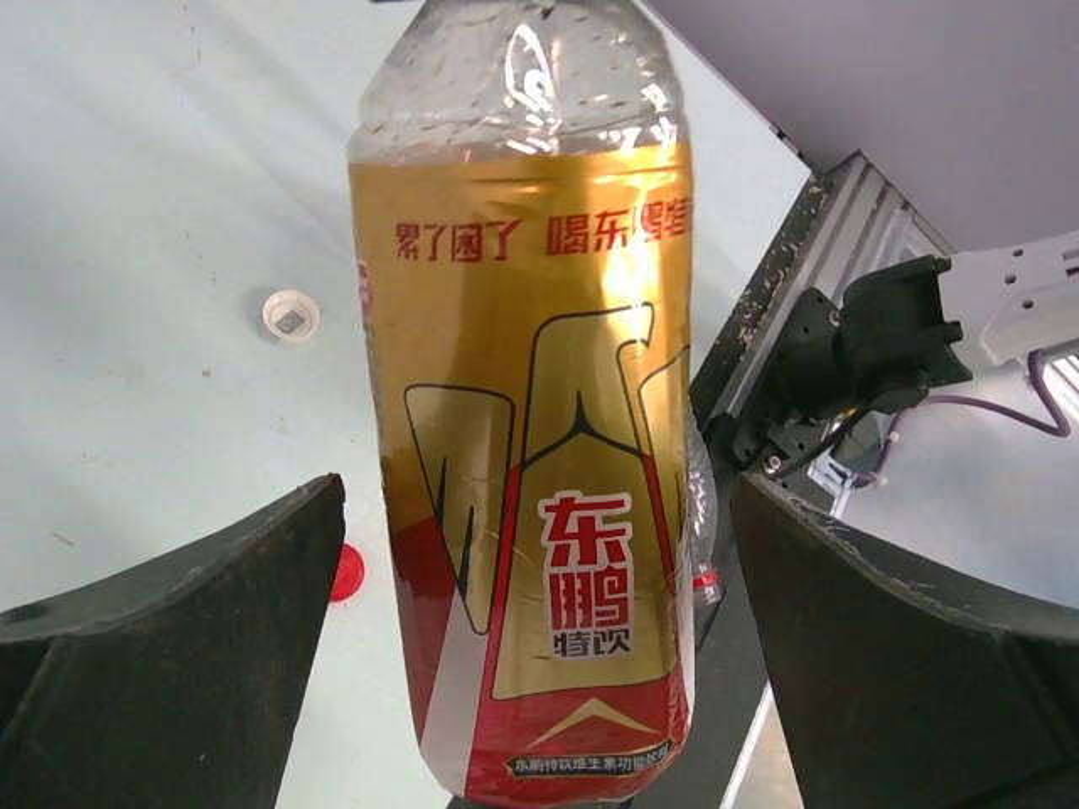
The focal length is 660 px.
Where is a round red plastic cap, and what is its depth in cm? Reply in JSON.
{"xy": [349, 577], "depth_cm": 35.6}
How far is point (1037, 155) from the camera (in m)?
0.60
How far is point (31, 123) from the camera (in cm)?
36.0
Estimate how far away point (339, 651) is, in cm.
34.9
